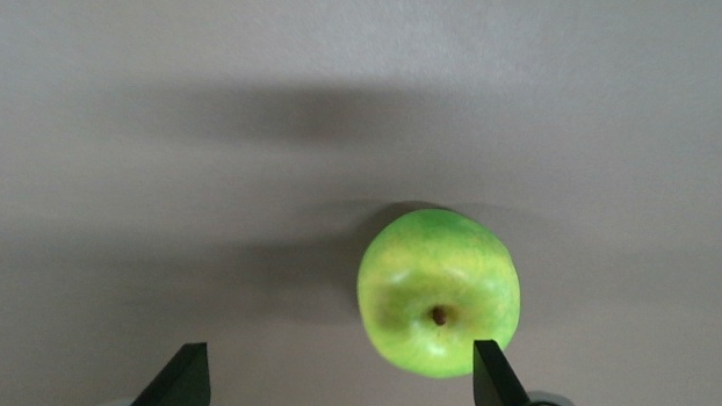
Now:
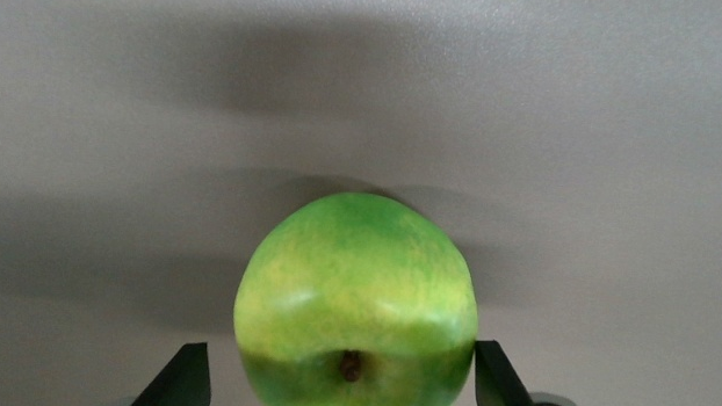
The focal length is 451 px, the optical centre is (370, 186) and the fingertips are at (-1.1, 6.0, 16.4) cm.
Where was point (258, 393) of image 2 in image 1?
[378, 342]
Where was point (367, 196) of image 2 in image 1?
[437, 210]
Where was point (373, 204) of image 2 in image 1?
[441, 214]
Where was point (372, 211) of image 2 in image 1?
[442, 218]
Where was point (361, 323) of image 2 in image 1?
[445, 282]
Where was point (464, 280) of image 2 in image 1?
[507, 257]
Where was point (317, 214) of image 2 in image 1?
[406, 222]
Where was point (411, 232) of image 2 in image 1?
[469, 229]
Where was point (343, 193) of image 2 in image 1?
[418, 209]
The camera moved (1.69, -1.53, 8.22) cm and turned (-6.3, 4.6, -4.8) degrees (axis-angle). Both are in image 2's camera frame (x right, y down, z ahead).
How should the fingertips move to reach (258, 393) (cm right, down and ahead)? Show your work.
In image 1: (378, 342)
Lens distortion: small
Without the rotation = (378, 342) rotated by (6.3, -4.6, 4.8) degrees = (331, 287)
Shift in y = 287 - 393 = -106 px
Pixels from centre = 287 - 186 = 101 px
Depth = (focal length * move down - pixels from centre * move ahead) / shift = (451 * (-1.53) - 101 * 8.22) / (-106) = (-690.03 - 830.22) / (-106) = -1520.25 / (-106) = 14.3 cm
Right of the camera = (x - centre x) * depth / focal length = (258 - 370) * 14.3 / 451 = -3.6 cm
Down from the camera = (y - centre y) * depth / focal length = (393 - 186) * 14.3 / 451 = 6.6 cm
Offset = (right, down, depth) - fingertips = (-3.6, 6.6, 14.3) - (-1.1, 6.0, 16.4) = (-2.5, 0.6, -2.1) cm
Would closing now pinch that exact spot? maybe
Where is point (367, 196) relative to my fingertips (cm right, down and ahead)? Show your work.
In image 1: (437, 210)
Lens distortion: small
Without the rotation = (437, 210) rotated by (6.3, -4.6, 4.8) degrees = (400, 164)
Shift in x = 400 - 367 = 33 px
Pixels from centre = 400 - 370 = 30 px
Depth = (focal length * move right - pixels from centre * move ahead) / shift = (451 * 1.69 - 30 * 8.22) / 33 = (762.19 - 246.6) / 33 = 515.59 / 33 = 15.6 cm
Right of the camera = (x - centre x) * depth / focal length = (367 - 370) * 15.6 / 451 = -0.1 cm
Down from the camera = (y - centre y) * depth / focal length = (196 - 186) * 15.6 / 451 = 0.3 cm
Offset = (right, down, depth) - fingertips = (-0.1, 0.3, 15.6) - (-1.1, 6.0, 16.4) = (1.0, -5.7, -0.8) cm
Would closing now pinch that exact spot? no
